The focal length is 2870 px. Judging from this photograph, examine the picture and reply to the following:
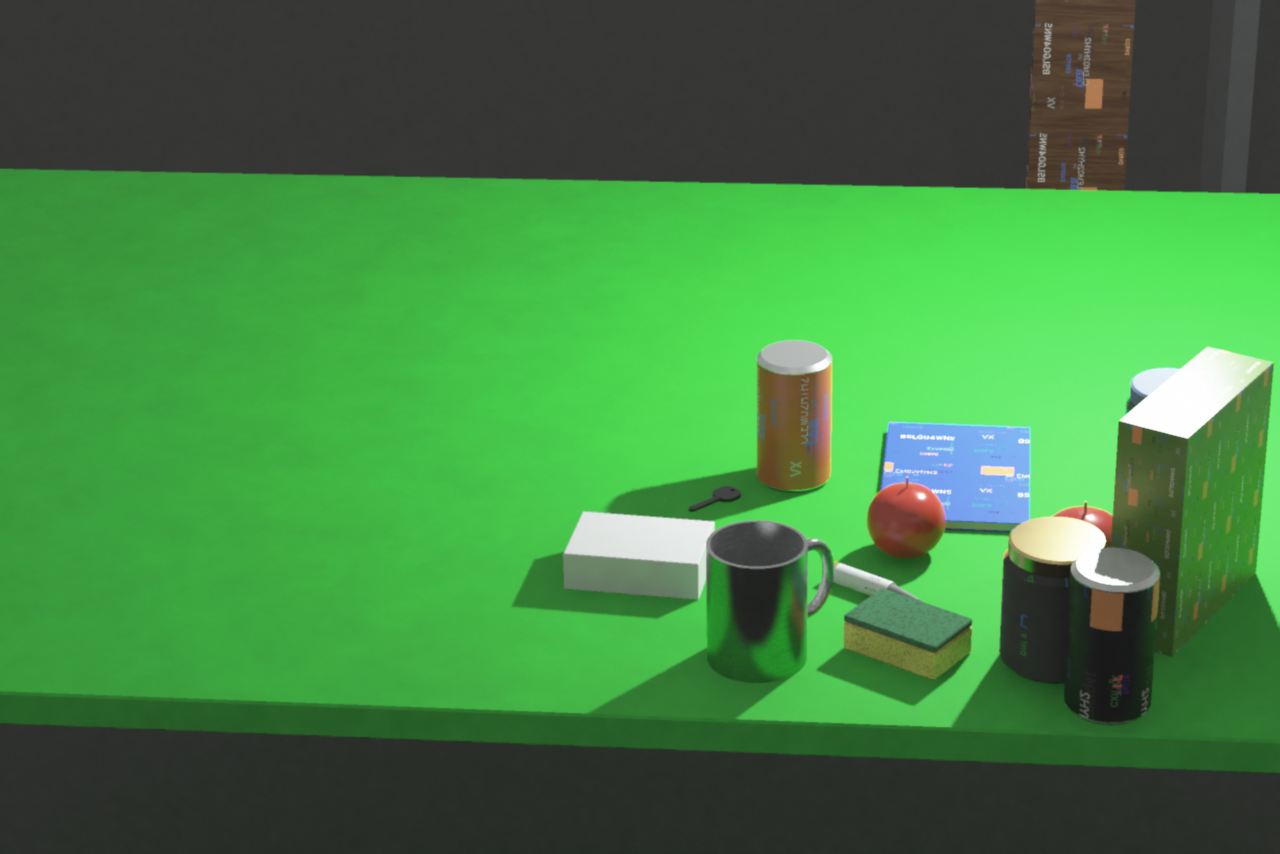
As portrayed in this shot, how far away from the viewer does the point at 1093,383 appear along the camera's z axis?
2726mm

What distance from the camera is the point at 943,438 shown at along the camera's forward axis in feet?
8.540

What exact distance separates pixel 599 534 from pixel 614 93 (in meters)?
3.417

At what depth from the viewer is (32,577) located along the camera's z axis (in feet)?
7.933

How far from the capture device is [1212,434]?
7.294 feet

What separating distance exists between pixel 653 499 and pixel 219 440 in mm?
422

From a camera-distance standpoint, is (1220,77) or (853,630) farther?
(1220,77)

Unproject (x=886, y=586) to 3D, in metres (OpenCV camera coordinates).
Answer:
(0.202, 0.131, 2.346)

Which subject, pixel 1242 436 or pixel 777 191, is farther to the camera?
pixel 777 191

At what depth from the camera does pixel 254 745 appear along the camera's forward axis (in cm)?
356.1

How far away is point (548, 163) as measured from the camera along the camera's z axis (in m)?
5.380

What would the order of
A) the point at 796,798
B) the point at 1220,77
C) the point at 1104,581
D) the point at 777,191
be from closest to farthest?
the point at 1104,581
the point at 777,191
the point at 796,798
the point at 1220,77

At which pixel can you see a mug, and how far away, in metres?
(761,599), 2.210 metres

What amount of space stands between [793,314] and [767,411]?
39.5cm

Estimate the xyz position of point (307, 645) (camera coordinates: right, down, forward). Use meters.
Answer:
(-0.268, 0.176, 2.307)

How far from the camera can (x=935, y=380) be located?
273.8cm

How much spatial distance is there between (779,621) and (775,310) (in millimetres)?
725

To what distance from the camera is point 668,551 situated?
236.8cm
